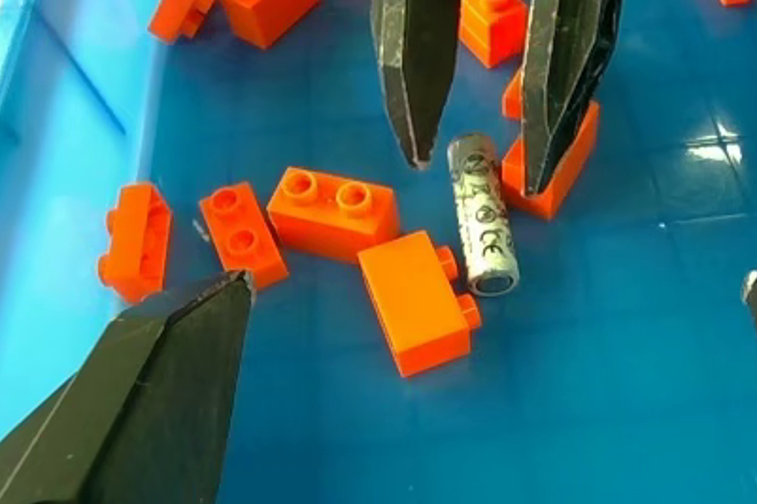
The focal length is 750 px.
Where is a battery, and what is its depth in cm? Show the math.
Location: (486, 210)
Edge pixels: (456, 220), (507, 210)
Apparent span = √((507 - 456)² + (220 - 210)²) = 52 px
Real span ≈ 1.4 cm
Depth = focal length · real span / apparent span = 750 · 1.4 / 52 = 20.2 cm
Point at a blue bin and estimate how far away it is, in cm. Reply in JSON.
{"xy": [646, 427], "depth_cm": 18.0}
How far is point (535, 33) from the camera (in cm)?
16.6
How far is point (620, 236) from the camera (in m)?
0.208
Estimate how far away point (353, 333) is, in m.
0.198
